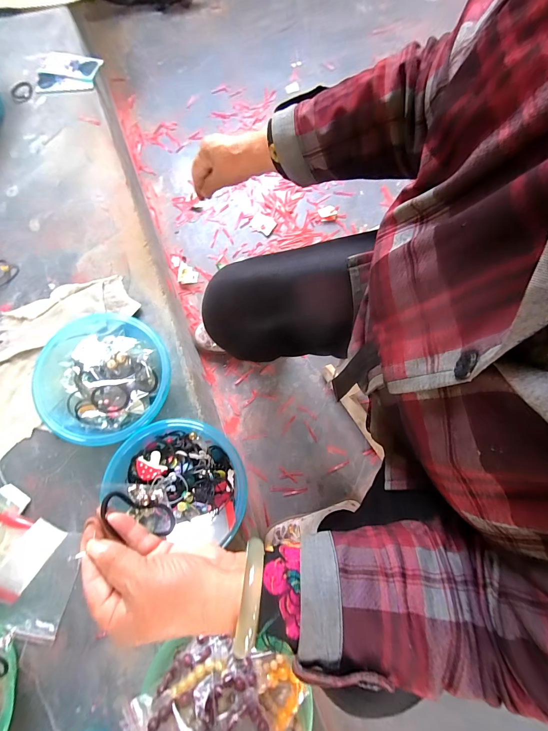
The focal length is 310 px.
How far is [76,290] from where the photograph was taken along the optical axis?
633 millimetres

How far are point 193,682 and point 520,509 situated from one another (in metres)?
0.448

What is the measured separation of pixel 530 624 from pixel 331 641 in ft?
0.409

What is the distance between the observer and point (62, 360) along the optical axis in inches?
22.12

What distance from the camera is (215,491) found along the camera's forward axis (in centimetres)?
52.7

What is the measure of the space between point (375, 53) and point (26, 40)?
1.065 meters

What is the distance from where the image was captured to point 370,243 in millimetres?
385

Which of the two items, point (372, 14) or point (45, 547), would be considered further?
point (372, 14)

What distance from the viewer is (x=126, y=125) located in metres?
0.994

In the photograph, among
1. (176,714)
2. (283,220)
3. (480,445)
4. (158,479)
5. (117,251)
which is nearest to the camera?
(480,445)

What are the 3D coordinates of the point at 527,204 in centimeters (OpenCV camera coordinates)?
(12.2, -7.7, 14.9)

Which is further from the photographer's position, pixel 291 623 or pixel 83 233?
pixel 83 233

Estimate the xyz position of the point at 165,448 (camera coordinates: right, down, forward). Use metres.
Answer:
(-0.185, 0.142, 0.532)

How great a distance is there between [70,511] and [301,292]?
544 mm

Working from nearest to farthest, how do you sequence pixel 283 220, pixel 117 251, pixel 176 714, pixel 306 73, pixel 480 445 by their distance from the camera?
pixel 480 445
pixel 176 714
pixel 117 251
pixel 283 220
pixel 306 73

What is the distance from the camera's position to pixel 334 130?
0.345m

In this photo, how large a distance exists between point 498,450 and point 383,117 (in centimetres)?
33.7

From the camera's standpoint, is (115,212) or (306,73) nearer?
(115,212)

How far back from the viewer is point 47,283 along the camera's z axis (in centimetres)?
65.2

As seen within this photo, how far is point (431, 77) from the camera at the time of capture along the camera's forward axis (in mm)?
264

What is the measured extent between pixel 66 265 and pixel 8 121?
0.424 metres

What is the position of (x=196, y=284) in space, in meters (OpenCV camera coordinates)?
(-0.213, -0.221, 0.851)

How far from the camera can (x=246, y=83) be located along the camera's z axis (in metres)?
1.027
